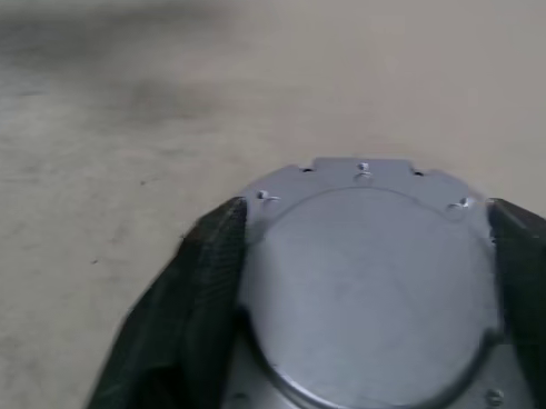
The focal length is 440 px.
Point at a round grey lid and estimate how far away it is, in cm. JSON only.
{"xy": [368, 298], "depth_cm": 8.7}
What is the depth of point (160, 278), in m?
0.07
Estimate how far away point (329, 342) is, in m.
0.08
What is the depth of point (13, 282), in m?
0.11
